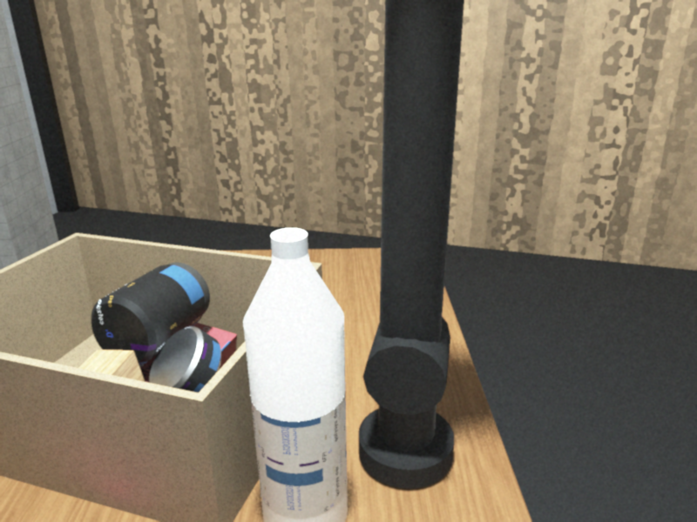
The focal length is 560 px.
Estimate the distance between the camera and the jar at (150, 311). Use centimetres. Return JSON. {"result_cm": 63.1}
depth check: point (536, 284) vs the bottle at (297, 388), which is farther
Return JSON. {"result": "point (536, 284)"}
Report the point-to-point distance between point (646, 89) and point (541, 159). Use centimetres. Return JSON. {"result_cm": 50.8}
